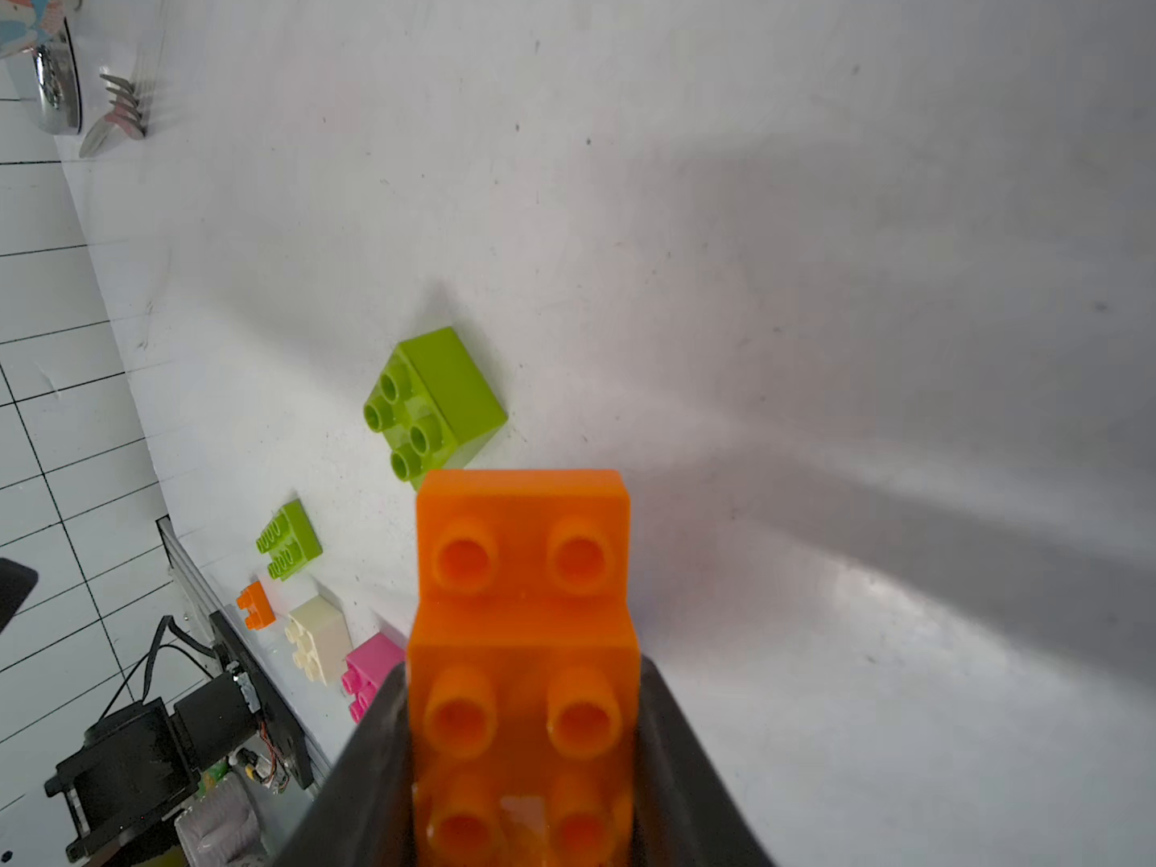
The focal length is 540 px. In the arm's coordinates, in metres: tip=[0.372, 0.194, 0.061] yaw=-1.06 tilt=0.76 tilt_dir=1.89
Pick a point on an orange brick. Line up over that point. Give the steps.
Orange brick: pixel (526, 570)
Spot straight below the gripper: (661, 566)
Gap right in the picture ≈ 0.002 m
Gap up in the picture ≈ 0.026 m
Picture right, in the arm's axes = (cos(yaw), sin(yaw)) = (cos(-1.06), sin(-1.06)) = (0.489, -0.872)
Picture up, in the arm's axes = (-sin(yaw), cos(yaw)) = (0.872, 0.489)
Move = gap right * picture right + gap up * picture up = 0.002 * (0.489, -0.872) + 0.026 * (0.872, 0.489) = (0.024, 0.011) m
New position = tip + move = (0.372, 0.194) + (0.024, 0.011) = (0.396, 0.205) m
Length of the move = sqrt(0.024^2 + 0.011^2) = 0.026 m
Lined up to begin with (within 0.02 m)? 0.026 >= 0.02, so no
